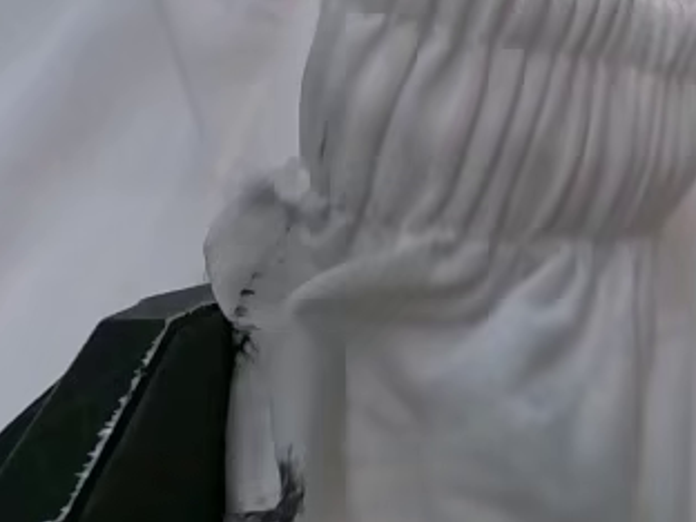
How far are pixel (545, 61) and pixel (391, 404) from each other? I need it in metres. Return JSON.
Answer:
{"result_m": 0.032}
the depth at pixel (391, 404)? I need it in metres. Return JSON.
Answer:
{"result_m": 0.077}
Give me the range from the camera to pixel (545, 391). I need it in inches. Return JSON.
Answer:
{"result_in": 2.9}
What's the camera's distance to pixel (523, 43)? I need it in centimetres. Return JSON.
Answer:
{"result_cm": 7.0}
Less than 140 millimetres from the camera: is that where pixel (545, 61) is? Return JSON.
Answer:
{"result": true}
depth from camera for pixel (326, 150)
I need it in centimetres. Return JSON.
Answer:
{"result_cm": 7.3}
